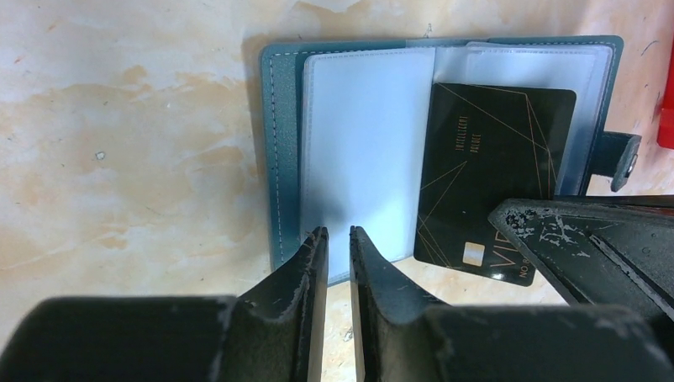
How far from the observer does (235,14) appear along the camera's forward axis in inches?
4.44

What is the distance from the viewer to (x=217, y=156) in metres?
0.12

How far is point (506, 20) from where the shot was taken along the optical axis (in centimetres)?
16.6

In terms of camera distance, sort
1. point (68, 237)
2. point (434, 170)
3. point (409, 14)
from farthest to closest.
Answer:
point (434, 170) > point (409, 14) > point (68, 237)

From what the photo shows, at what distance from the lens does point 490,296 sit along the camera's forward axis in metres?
0.24

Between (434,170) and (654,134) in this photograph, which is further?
(654,134)

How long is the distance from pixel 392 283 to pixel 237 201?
71 mm

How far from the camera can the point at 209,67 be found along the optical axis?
0.12m

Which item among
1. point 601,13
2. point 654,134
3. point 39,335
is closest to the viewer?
point 39,335

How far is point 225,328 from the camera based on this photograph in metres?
0.03

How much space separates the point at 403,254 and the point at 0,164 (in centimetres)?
15.6

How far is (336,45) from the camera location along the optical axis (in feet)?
0.42

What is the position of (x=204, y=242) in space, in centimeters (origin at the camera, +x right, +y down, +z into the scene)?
(-4.9, 1.9, 13.3)

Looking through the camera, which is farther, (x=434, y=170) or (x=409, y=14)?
(x=434, y=170)

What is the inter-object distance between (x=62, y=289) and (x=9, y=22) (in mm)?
79

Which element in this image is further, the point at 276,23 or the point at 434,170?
the point at 434,170

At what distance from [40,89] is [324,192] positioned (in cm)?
9.3

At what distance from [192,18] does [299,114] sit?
0.04 metres

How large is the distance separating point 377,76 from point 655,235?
11.5 cm

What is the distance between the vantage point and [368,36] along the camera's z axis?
137 millimetres

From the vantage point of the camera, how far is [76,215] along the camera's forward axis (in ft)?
0.36

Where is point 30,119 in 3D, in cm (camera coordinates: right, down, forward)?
(-8.4, -2.0, 9.8)

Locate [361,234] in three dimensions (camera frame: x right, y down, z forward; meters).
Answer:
(0.009, 0.016, 0.132)
